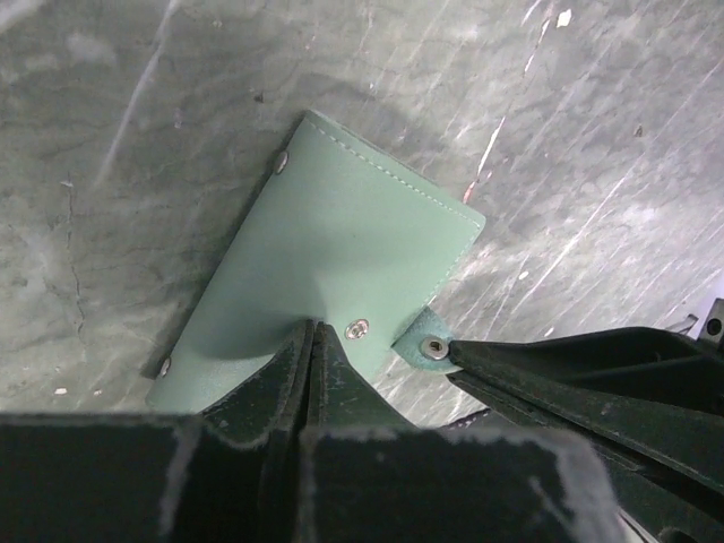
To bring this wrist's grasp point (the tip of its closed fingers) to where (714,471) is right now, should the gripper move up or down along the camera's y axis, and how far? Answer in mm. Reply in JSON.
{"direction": "down", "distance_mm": 32}

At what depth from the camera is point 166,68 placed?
4.24 inches

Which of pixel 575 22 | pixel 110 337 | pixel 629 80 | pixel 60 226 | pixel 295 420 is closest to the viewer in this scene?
pixel 295 420

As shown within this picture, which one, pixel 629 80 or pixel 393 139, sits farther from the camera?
pixel 629 80

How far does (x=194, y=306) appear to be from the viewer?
0.15 m

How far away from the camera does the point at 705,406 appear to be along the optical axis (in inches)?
6.17

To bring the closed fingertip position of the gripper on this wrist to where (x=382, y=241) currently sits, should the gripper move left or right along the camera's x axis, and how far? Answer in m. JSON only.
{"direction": "right", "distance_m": 0.020}

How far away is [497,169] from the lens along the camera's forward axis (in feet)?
0.68

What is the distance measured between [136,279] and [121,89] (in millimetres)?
53

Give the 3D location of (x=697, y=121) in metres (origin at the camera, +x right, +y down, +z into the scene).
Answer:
(0.202, -0.090, 0.303)

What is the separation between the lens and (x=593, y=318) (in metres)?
0.42

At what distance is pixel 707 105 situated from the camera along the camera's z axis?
299mm

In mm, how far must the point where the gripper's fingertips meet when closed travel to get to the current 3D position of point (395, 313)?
32

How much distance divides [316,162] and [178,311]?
65 millimetres

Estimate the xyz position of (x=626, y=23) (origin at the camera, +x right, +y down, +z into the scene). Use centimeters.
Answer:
(10.7, -10.0, 20.2)

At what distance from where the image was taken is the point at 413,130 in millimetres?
166

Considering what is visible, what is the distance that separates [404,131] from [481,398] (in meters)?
0.09

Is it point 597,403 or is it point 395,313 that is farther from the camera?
point 395,313

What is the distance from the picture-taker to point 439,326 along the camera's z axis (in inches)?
6.91

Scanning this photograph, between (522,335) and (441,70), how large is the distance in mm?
230

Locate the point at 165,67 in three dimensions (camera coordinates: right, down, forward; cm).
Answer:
(-4.4, -4.6, 10.7)

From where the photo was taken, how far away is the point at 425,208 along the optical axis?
0.488 feet

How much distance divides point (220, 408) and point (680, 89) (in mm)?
293

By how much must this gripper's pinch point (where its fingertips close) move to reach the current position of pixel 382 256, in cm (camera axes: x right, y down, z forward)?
(2.0, -2.3, 0.2)

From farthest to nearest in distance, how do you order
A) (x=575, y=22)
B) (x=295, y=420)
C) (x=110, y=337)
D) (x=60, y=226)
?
(x=575, y=22) > (x=110, y=337) > (x=60, y=226) > (x=295, y=420)

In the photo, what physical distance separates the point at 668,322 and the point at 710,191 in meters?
0.28

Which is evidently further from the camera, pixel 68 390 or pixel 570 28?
pixel 570 28
